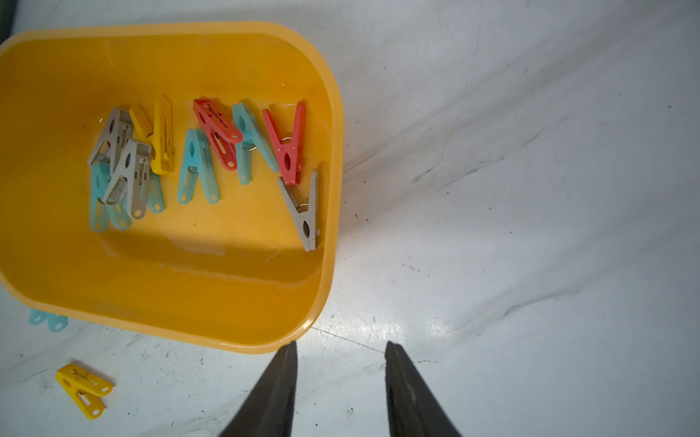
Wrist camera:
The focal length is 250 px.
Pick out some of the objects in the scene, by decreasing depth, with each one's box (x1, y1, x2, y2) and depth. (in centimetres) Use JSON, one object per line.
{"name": "yellow clothespin", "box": [56, 364, 113, 420], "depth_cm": 23.1}
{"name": "light blue clothespin", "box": [90, 161, 131, 232], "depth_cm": 21.4}
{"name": "light blue clothespin", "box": [147, 171, 165, 213], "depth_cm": 20.8}
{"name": "yellow clothespin", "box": [129, 106, 153, 144], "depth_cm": 19.6}
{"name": "yellow clothespin", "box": [151, 96, 174, 175], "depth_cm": 19.6}
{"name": "light blue clothespin", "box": [178, 129, 219, 204], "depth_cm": 19.4}
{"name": "gray clothespin", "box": [88, 108, 133, 173], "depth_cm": 19.3}
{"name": "gray clothespin", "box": [102, 138, 151, 220], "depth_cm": 18.9}
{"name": "light blue clothespin", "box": [233, 102, 279, 185], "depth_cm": 18.8}
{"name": "gray clothespin", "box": [277, 169, 318, 252], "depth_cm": 18.4}
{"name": "red clothespin", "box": [193, 99, 243, 171], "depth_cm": 18.3}
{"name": "red clothespin", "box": [263, 101, 306, 185], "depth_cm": 18.1}

